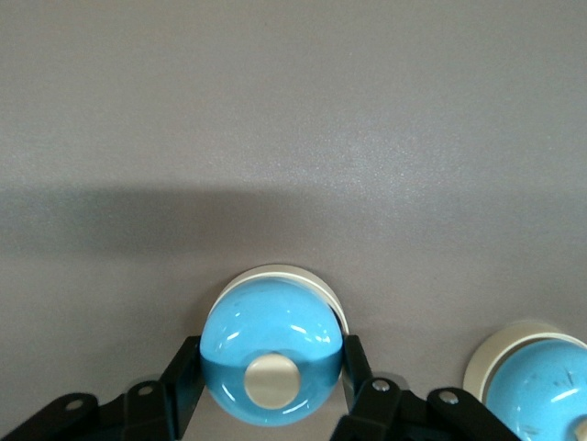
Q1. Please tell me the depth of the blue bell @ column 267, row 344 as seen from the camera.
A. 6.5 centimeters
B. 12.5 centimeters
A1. B.

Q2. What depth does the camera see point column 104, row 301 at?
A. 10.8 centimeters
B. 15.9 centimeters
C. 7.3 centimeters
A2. B.

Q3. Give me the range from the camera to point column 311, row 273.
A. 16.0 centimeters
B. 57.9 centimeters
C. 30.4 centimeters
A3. A.

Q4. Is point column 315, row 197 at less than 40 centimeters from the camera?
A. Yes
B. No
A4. A.

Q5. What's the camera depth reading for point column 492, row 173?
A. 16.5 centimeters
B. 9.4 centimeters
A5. A.

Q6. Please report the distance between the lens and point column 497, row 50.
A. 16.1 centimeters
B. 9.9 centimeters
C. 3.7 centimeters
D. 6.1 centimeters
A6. A.

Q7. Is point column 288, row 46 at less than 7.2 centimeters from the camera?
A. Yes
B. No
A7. B.

